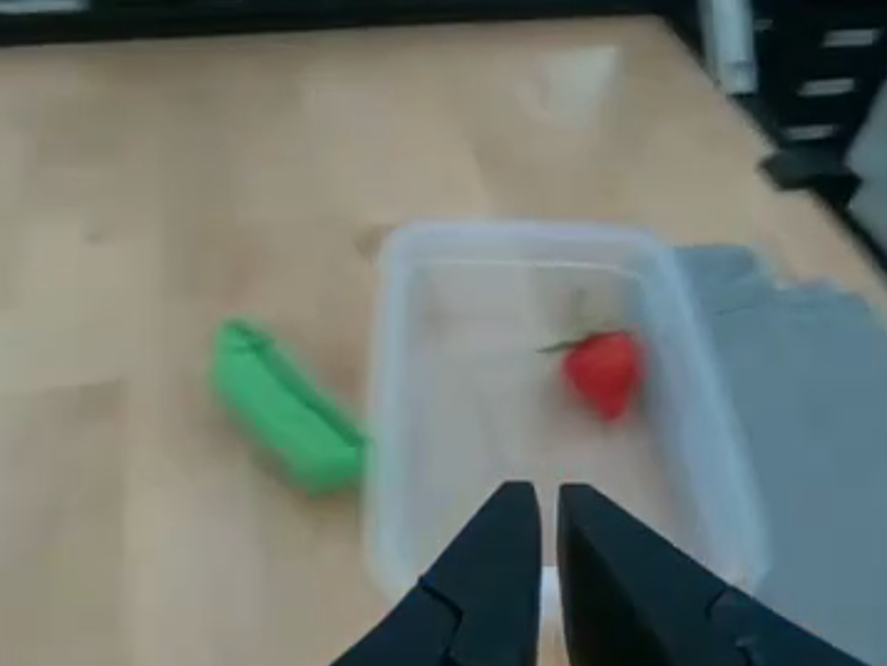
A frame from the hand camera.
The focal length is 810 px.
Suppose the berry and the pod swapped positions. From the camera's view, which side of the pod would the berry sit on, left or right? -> left
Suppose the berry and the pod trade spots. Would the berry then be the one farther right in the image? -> no
